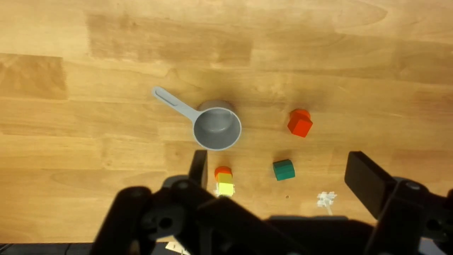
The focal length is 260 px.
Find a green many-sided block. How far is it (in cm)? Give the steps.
Location: (284, 170)
Edge pixels: (281, 160), (286, 179)
Size in the image = sqrt((286 - 281)**2 + (179 - 160)**2) = 20 px
Real size ~ 4.0 cm
Depth = focal length * real size / size in the image = 260 * 4.0 / 20 = 52.0 cm
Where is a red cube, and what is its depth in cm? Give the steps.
Location: (300, 126)
Edge pixels: (289, 120), (312, 125)
Size in the image = sqrt((312 - 289)**2 + (125 - 120)**2) = 24 px
Real size ~ 4.5 cm
Depth = focal length * real size / size in the image = 260 * 4.5 / 24 = 48.8 cm
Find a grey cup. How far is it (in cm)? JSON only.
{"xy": [217, 131], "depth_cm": 51.9}
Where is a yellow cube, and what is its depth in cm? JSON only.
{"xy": [225, 186], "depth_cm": 52.0}
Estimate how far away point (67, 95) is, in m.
0.463
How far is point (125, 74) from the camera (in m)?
0.455
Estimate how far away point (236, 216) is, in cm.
8.8
